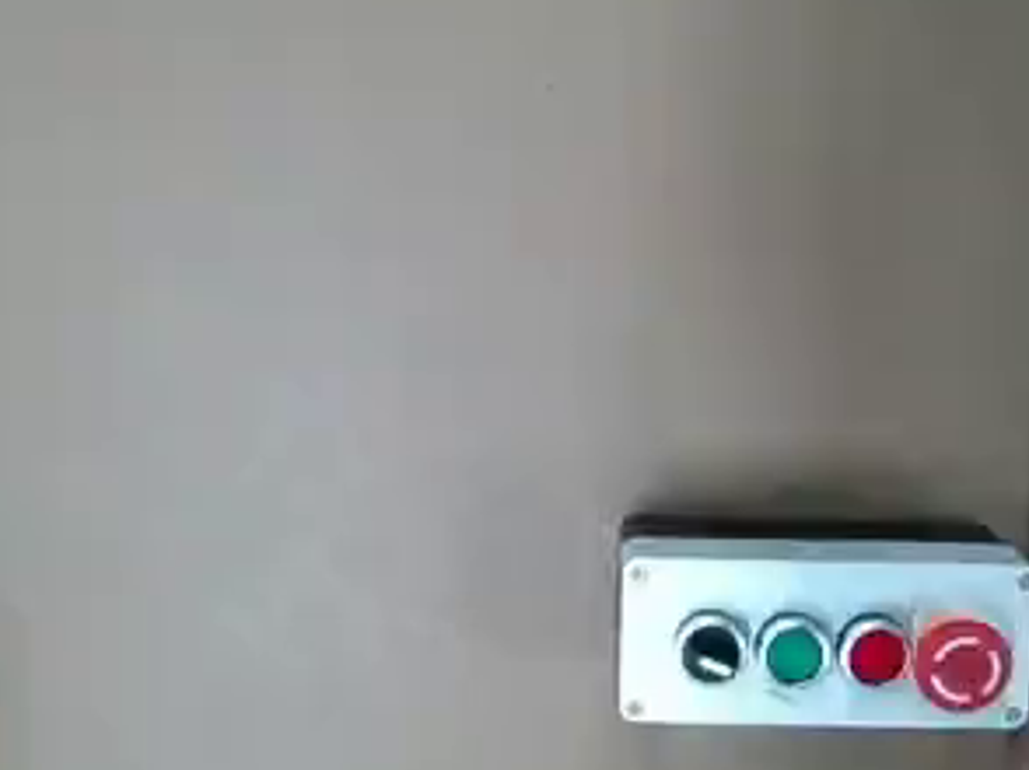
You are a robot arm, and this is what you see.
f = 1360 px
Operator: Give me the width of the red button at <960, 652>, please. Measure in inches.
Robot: 1.5
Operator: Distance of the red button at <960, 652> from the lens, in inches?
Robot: 21.2
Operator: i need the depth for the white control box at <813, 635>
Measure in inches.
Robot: 21.5
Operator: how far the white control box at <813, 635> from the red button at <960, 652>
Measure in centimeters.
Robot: 5.8
